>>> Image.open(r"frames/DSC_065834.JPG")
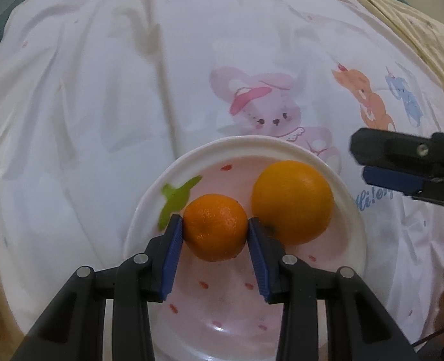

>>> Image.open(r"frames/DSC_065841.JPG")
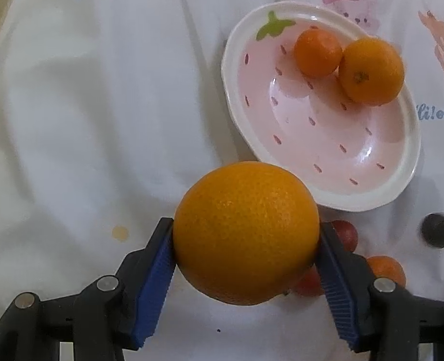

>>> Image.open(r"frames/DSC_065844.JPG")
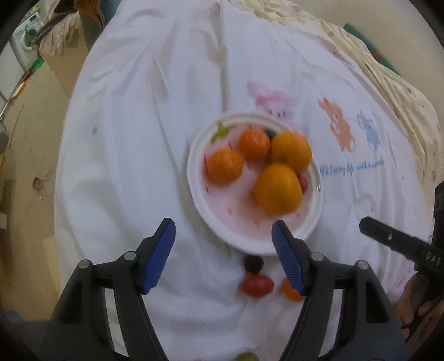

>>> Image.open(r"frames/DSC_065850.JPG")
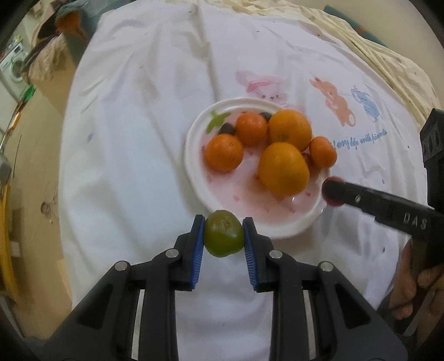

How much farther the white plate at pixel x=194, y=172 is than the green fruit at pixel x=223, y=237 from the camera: 3in.
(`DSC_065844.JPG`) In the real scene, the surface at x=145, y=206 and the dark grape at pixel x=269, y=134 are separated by 8in, point to point.
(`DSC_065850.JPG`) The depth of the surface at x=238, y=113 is 9in.
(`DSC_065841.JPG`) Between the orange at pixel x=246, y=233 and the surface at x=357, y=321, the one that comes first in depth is the surface at x=357, y=321.
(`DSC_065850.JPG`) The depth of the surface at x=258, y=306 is 6in.
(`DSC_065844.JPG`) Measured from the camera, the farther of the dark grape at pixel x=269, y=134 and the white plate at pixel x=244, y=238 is the dark grape.
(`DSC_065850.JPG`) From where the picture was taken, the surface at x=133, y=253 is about 6in away.
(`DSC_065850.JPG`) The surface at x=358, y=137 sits 11in from the camera.
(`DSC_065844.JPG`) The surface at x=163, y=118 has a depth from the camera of 8in.
